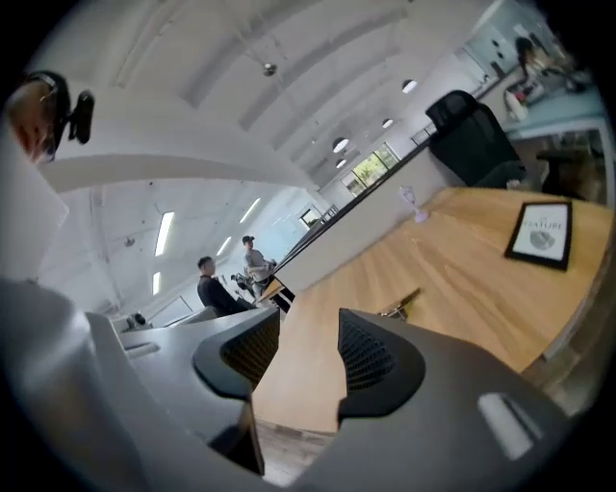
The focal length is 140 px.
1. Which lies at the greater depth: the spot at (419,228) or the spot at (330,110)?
spot at (330,110)
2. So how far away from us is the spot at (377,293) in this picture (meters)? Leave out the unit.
0.47
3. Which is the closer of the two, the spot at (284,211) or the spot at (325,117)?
spot at (325,117)
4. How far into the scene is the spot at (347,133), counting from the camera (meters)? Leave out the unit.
5.03
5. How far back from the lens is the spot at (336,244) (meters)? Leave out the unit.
0.89
